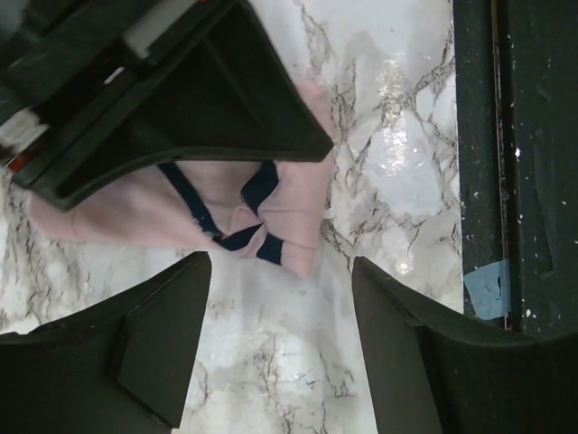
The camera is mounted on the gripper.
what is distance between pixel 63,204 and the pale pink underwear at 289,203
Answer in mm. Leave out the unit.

99

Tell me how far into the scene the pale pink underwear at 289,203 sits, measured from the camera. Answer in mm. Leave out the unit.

179

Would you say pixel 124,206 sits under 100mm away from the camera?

No.

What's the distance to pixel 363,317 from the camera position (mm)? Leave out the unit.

123

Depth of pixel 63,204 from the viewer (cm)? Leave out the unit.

10.7

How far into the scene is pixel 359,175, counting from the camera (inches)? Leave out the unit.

7.7

